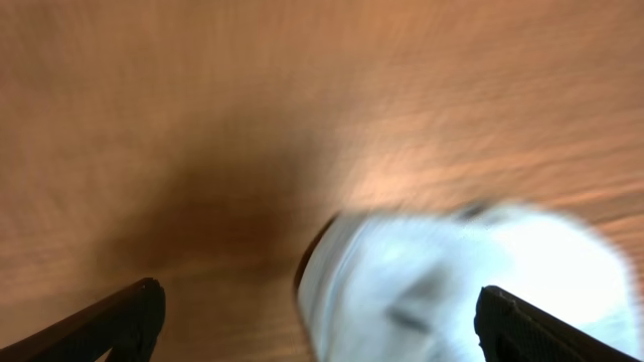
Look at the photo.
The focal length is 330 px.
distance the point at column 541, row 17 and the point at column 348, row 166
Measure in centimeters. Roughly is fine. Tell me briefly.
Roughly 11 centimeters.

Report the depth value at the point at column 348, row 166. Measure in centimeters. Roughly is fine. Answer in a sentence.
The camera is 14 centimeters from the point at column 348, row 166.

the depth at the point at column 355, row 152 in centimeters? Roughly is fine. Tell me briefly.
Somewhere near 14 centimeters.

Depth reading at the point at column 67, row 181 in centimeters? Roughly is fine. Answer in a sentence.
The camera is 13 centimeters from the point at column 67, row 181.

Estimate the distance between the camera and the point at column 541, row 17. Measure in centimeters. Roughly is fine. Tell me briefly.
Roughly 14 centimeters from the viewpoint.

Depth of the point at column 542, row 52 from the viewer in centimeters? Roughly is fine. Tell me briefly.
Estimated at 14 centimeters.

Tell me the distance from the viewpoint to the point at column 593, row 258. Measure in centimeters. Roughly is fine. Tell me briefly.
Depth: 14 centimeters.

